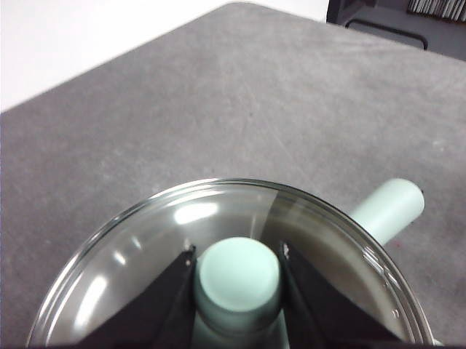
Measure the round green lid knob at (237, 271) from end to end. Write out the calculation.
Actual size ≈ 2.8 cm
Edges: (237, 237), (237, 334)
Size in pixels = 334 - 237 = 97 px
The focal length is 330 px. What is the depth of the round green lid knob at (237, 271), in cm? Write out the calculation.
Depth = focal length · actual size / size in pixels = 330 · 2.8 / 97 = 9.5 cm
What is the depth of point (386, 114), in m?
0.490
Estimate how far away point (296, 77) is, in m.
0.556
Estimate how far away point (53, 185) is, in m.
0.381
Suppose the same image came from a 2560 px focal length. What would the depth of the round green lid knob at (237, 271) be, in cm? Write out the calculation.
Depth = focal length · actual size / size in pixels = 2560 · 2.8 / 97 = 73.9 cm
